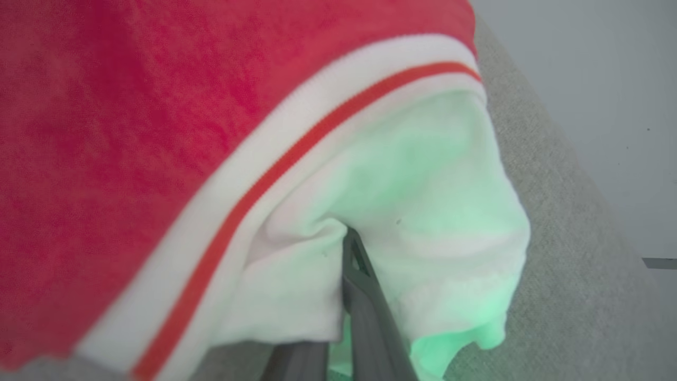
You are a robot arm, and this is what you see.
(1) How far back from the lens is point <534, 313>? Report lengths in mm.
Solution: Roughly 123 millimeters.
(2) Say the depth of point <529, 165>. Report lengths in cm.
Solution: That's 14.1 centimeters.
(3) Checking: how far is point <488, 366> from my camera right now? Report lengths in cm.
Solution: Its depth is about 11.0 centimeters.
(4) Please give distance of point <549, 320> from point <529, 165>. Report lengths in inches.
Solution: Roughly 3.1 inches in a straight line.
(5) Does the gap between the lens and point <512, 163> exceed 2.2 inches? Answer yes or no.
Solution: Yes.
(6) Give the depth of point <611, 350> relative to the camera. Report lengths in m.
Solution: 0.138 meters, roughly.
